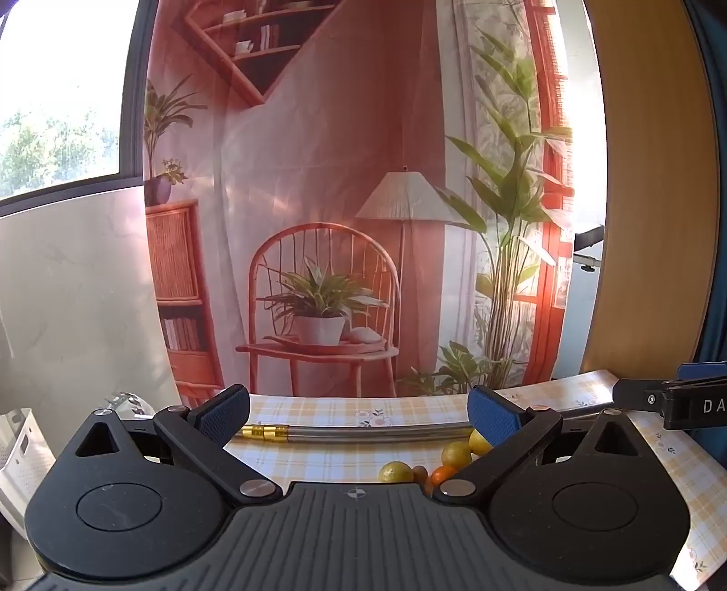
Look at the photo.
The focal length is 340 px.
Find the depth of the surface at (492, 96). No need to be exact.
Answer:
Approximately 70 centimetres.
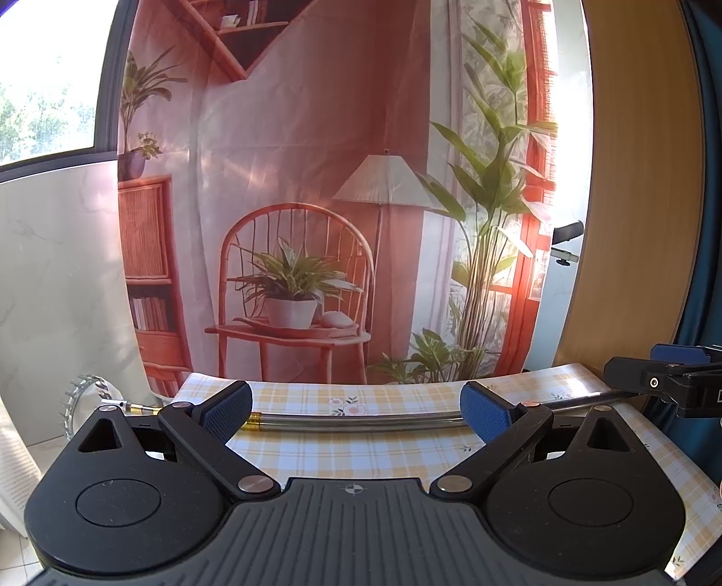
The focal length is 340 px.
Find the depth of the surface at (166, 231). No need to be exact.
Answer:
Approximately 80 centimetres.
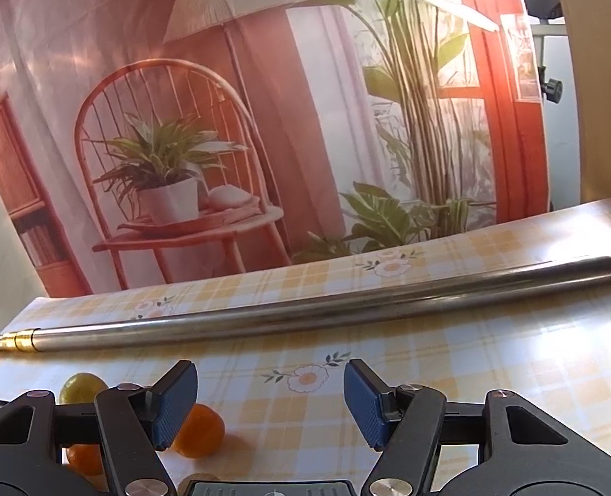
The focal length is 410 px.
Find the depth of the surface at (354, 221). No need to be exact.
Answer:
Approximately 77 centimetres.
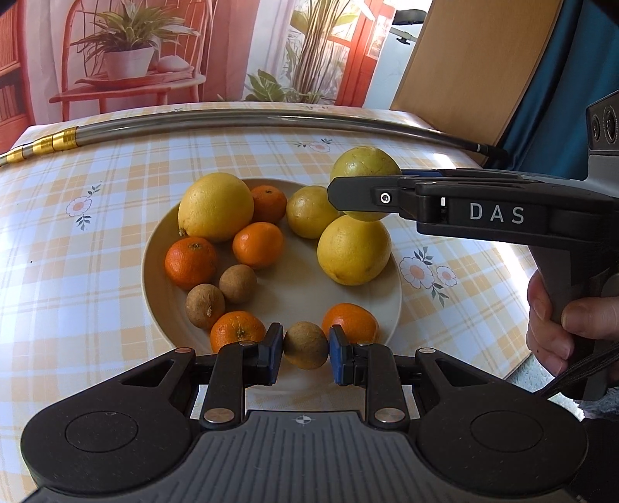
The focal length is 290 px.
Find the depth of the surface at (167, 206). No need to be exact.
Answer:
Approximately 25 centimetres.
